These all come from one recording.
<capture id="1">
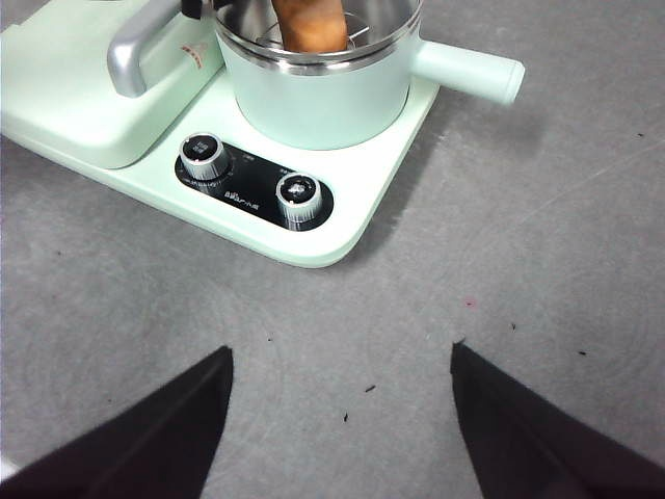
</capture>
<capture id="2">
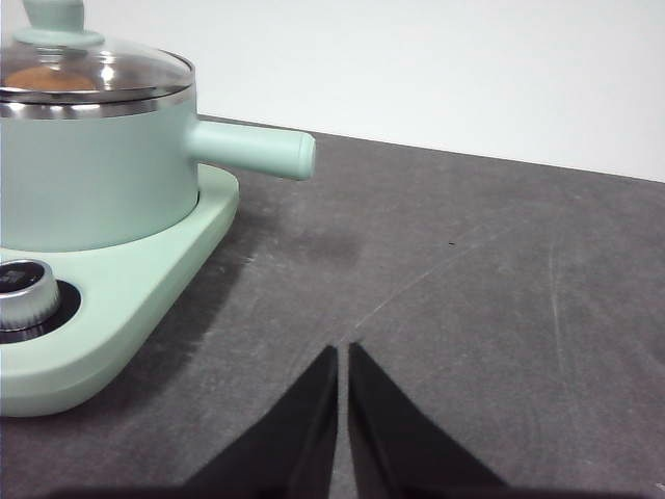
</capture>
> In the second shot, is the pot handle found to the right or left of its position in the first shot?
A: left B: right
A
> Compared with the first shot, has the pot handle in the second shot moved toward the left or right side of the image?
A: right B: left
B
